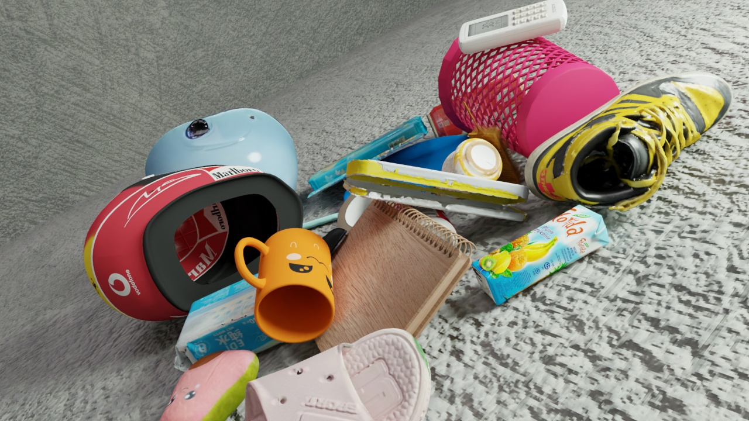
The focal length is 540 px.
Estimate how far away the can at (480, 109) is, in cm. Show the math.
Opposite edges: (438, 87), (522, 104)
Real size ≈ 14.9 cm
Apparent size = √((522 − 438)² + (104 − 87)²) = 86 px
Distance = focal length × real size / apparent size = 540 × 14.9 / 86 = 93.6 cm
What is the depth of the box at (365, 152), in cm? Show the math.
Opposite edges: (310, 185), (424, 124)
Real size ≈ 22.4 cm
Apparent size = √((424 − 310)² + (185 − 124)²) = 129 px
Distance = focal length × real size / apparent size = 540 × 22.4 / 129 = 93.8 cm
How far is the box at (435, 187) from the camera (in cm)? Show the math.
Opposite edges: (346, 173), (522, 202)
Real size ≈ 19.7 cm
Apparent size = √((522 − 346)² + (202 − 173)²) = 178 px
Distance = focal length × real size / apparent size = 540 × 19.7 / 178 = 59.8 cm
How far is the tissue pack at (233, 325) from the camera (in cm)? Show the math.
Opposite edges: (174, 366), (259, 328)
Real size ≈ 10.8 cm
Apparent size = √((259 − 174)² + (366 − 328)²) = 93 px
Distance = focal length × real size / apparent size = 540 × 10.8 / 93 = 62.7 cm
